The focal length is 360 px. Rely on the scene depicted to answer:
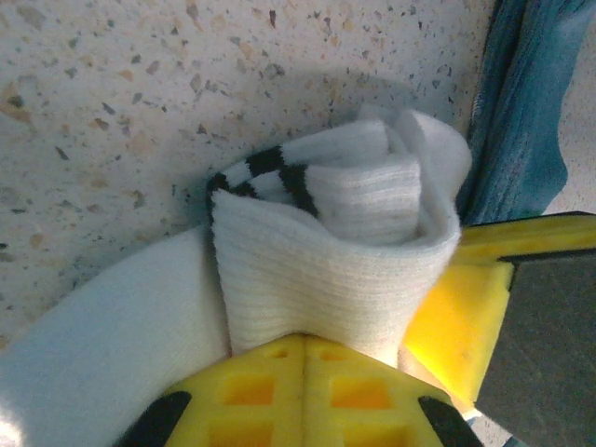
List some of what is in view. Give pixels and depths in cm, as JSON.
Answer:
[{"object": "table", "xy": [113, 92], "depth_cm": 6.9}, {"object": "white sock", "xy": [345, 252], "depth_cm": 6.8}]

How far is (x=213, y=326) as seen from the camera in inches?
2.97

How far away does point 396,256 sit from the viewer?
0.069 meters

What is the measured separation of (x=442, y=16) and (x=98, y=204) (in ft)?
0.416

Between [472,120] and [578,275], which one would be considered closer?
[578,275]

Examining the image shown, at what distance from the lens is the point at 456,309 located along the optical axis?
8.5cm

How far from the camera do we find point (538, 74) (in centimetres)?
14.8

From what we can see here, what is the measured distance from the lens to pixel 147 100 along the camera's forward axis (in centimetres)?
7.3

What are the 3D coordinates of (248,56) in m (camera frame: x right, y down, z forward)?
(-0.012, -0.039, 0.084)

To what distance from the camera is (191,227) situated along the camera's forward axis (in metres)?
0.083

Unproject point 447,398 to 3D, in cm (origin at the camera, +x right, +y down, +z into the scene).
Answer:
(2.6, 3.0, 6.2)

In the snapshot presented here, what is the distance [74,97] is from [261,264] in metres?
0.046

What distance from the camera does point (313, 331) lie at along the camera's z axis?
7.9 centimetres

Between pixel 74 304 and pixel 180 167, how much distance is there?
3.4 cm

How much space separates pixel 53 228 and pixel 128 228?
0.013m

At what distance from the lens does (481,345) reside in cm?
8.2

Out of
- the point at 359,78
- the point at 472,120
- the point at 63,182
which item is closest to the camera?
the point at 63,182

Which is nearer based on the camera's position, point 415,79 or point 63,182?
point 63,182
